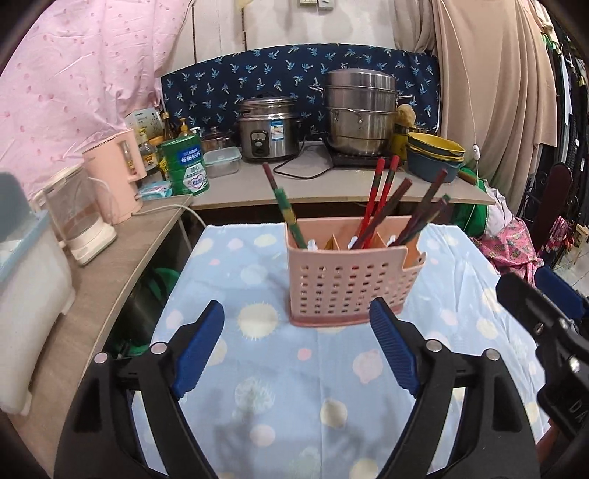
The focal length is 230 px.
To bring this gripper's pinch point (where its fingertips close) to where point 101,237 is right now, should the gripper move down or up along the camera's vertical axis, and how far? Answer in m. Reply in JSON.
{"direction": "up", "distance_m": 0.038}

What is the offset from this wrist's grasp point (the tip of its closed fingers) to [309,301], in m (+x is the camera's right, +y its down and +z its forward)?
(0.018, 0.046, 0.153)

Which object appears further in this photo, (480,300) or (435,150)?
(435,150)

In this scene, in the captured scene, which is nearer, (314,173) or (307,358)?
(307,358)

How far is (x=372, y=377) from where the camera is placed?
24.0cm

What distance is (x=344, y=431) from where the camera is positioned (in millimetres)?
186

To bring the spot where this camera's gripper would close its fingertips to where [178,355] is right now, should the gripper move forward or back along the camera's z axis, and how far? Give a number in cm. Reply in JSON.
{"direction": "back", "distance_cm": 6.3}

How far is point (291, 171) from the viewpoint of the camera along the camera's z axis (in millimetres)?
762

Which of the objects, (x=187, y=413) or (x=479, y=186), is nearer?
(x=187, y=413)

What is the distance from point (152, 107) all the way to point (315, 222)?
1156 millimetres

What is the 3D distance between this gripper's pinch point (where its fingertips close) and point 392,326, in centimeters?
6.3

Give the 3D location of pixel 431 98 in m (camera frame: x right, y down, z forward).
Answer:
(0.664, -0.681, 0.793)

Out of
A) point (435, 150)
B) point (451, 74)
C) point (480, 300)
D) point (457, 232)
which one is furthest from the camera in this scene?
point (451, 74)

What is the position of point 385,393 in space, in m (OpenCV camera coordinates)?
(0.114, 0.193, 0.219)

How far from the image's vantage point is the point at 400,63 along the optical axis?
0.77m

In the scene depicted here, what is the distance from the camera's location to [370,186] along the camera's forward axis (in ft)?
2.12

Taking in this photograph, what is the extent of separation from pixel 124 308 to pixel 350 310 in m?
0.55

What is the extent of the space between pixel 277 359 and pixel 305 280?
0.381 ft

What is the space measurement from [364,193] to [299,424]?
1.876ft

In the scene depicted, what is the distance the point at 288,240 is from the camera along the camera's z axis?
0.24m

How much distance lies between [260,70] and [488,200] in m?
1.11

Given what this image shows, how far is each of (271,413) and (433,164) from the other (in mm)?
798

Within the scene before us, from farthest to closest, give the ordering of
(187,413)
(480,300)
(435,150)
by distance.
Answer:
(435,150) → (480,300) → (187,413)

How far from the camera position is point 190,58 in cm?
83.0

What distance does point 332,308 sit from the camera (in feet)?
0.96

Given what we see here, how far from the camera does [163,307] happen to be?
60.5 centimetres

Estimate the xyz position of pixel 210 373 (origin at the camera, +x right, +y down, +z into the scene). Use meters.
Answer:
(-0.113, 0.178, 0.248)
